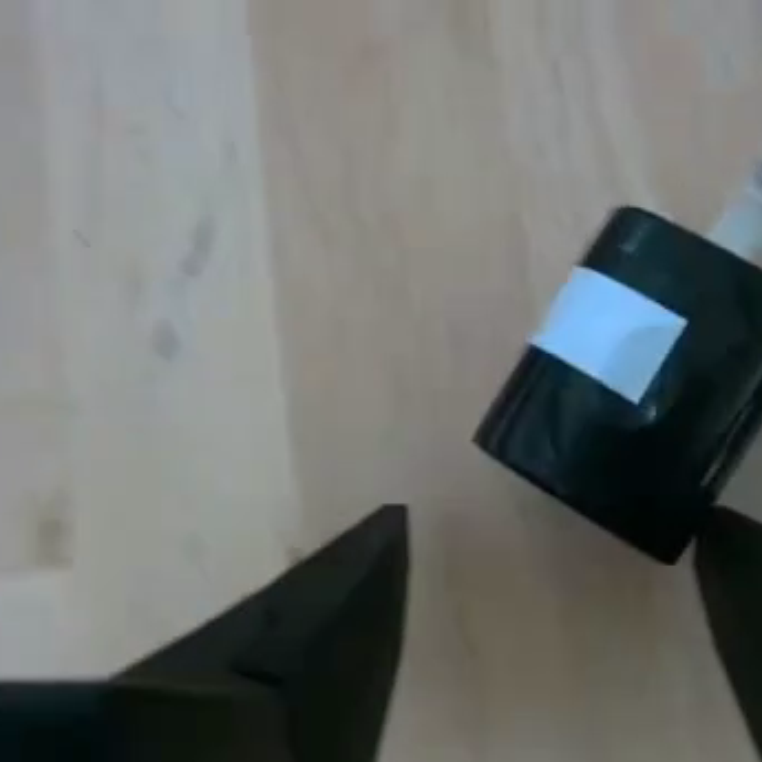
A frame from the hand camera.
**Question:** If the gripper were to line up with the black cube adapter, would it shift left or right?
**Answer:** Right.

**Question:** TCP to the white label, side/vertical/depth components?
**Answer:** Right by 0.5 centimetres, up by 3.4 centimetres, back by 1.1 centimetres.

